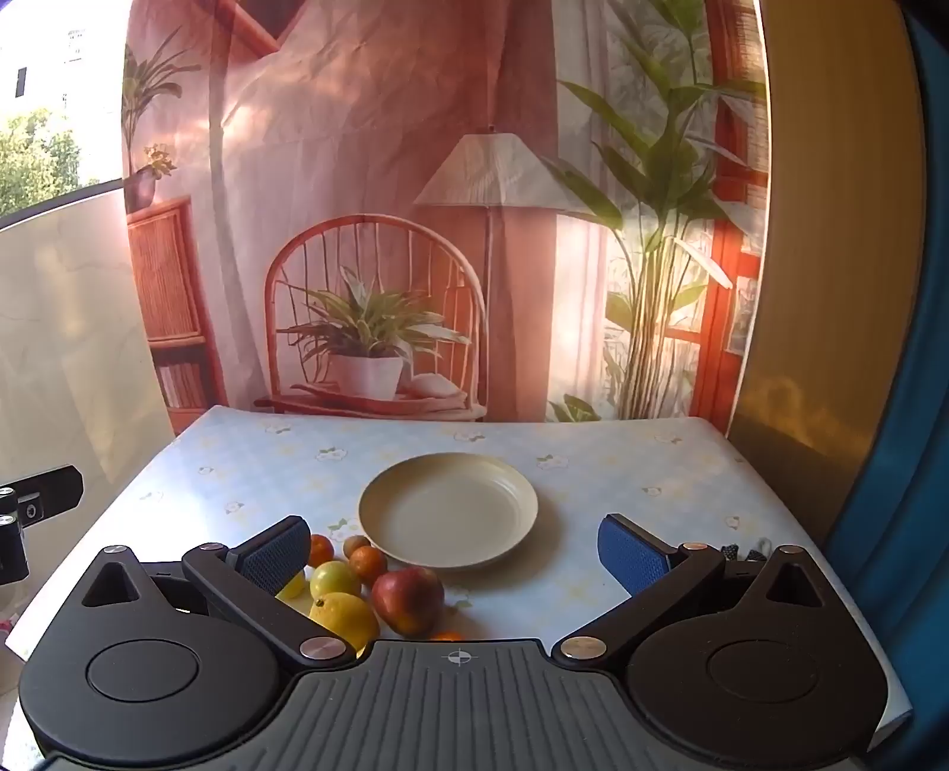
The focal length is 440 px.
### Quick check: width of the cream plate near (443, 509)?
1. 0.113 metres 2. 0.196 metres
2

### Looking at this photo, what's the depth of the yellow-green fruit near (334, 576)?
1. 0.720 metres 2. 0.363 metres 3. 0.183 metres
2

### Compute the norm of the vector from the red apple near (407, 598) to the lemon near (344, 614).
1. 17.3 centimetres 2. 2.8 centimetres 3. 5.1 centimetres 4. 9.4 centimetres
3

